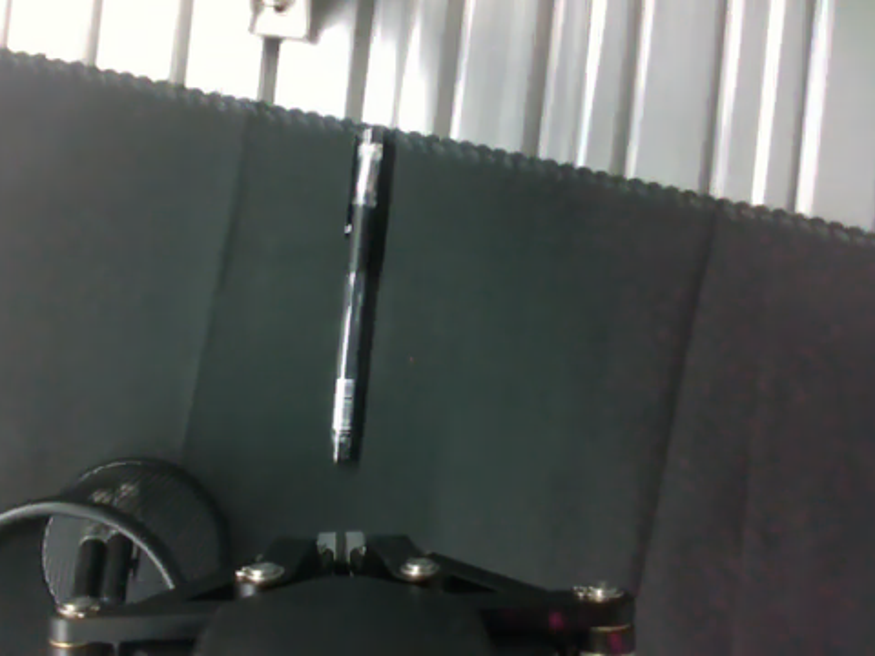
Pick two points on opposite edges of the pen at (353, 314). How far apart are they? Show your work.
Actual size ≈ 14.9 cm
Opposite edges: (341, 462), (369, 128)
Size in pixels = √((369 − 341)² + (462 − 128)²) = 335 px
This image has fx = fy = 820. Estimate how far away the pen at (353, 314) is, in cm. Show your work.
Depth = focal length × actual size / size in pixels = 820 × 14.9 / 335 = 36.5 cm
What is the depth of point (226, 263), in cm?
36.5
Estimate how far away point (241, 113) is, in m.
0.368
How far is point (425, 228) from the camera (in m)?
0.366
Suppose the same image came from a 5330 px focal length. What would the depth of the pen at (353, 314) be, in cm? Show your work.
Depth = focal length × actual size / size in pixels = 5330 × 14.9 / 335 = 237.1 cm
